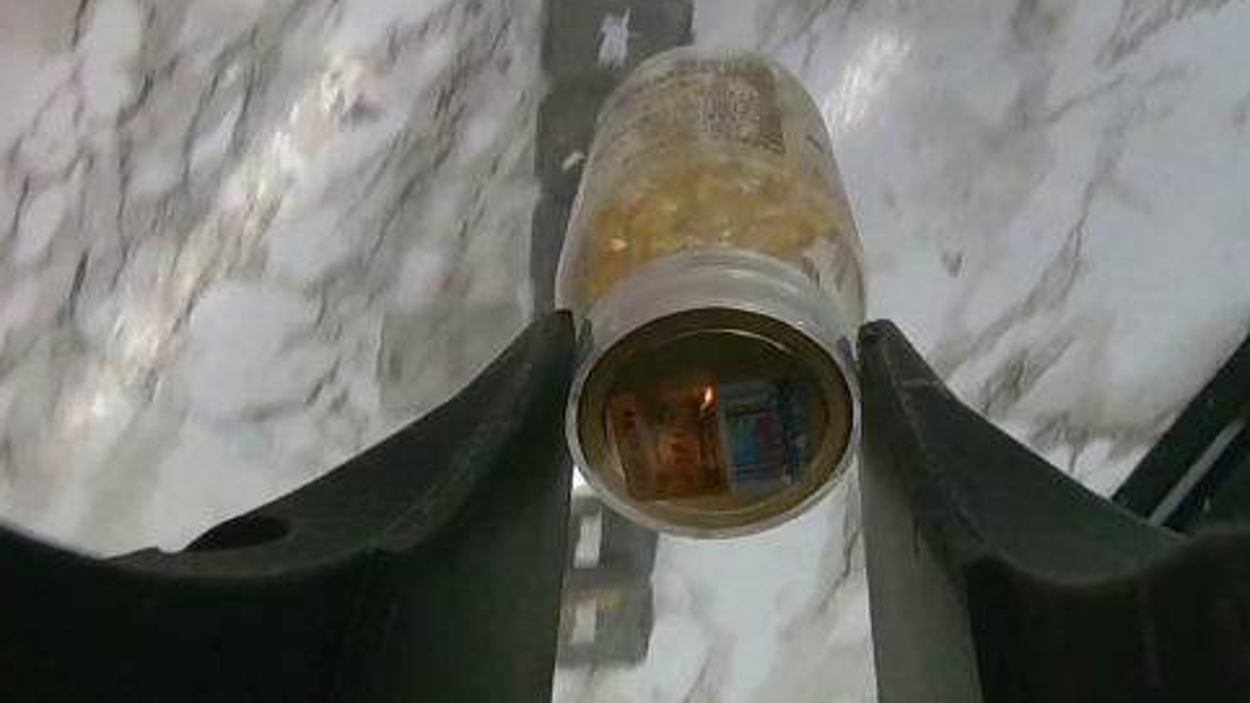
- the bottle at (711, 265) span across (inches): 1.8
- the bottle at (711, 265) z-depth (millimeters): 135
